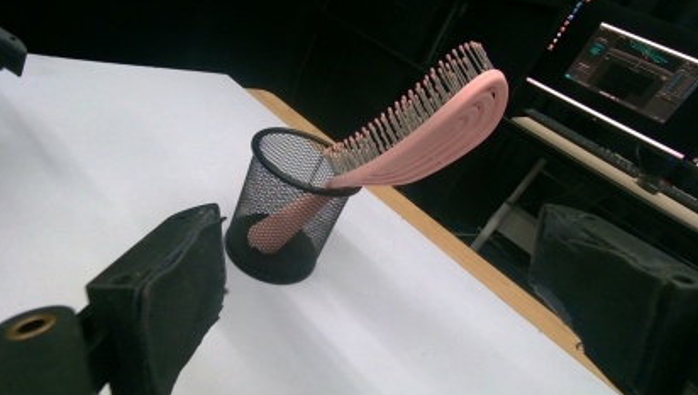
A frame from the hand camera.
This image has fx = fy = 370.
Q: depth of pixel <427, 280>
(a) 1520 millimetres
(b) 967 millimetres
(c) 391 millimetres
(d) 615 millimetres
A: (c)
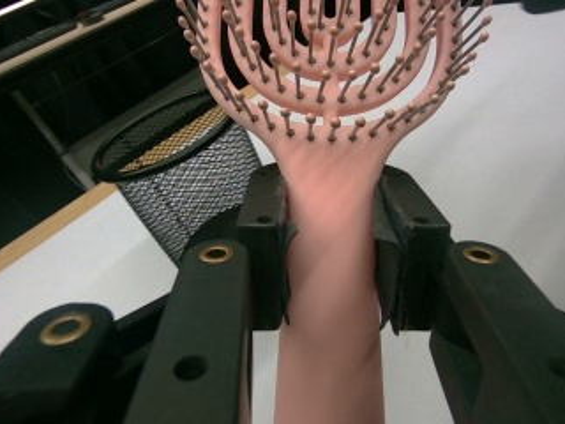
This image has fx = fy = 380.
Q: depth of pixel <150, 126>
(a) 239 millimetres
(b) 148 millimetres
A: (a)
